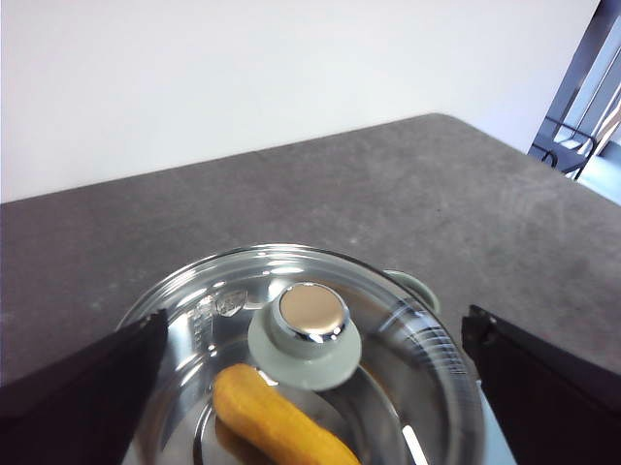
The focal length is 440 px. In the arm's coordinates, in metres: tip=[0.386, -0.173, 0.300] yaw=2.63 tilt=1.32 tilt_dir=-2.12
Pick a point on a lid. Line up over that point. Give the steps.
Lid: pixel (320, 320)
Spot straight below the gripper: below the picture
Offset right in the picture: about 0.014 m
Offset up in the picture: about 0.091 m
Picture right, in the arm's axes = (cos(yaw), sin(yaw)) = (cos(2.63), sin(2.63)) = (-0.872, 0.490)
Picture up, in the arm's axes = (-sin(yaw), cos(yaw)) = (-0.490, -0.872)
Move = offset right * picture right + offset up * picture up = 0.014 * (-0.872, 0.490) + 0.091 * (-0.490, -0.872) = (-0.057, -0.072) m
Target = tip + move = (0.386, -0.173) + (-0.057, -0.072) = (0.329, -0.245) m
Distance to move = sqrt((-0.057)^2 + (-0.072)^2) = 0.092 m
Lined up already (within 0.02 m)? 0.092 >= 0.02, so no
